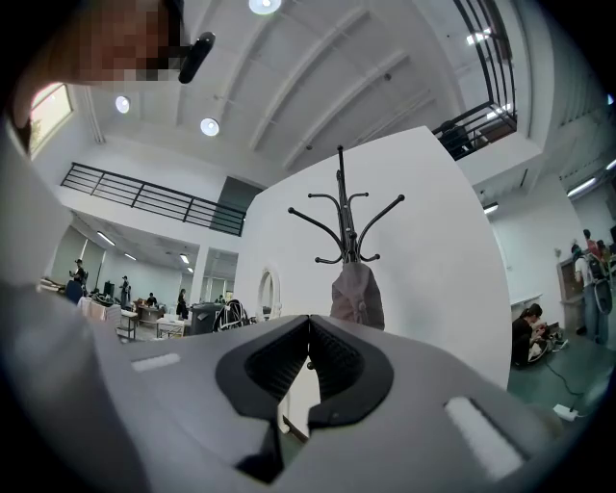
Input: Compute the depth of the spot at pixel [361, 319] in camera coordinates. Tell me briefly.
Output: 25.9 centimetres or so.
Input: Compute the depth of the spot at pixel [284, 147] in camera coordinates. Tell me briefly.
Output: 485.1 centimetres or so.
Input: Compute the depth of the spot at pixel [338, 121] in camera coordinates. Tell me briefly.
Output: 379.5 centimetres or so.
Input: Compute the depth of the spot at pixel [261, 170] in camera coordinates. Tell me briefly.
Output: 519.3 centimetres or so.
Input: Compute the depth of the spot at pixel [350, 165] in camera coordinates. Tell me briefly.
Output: 99.0 centimetres or so.
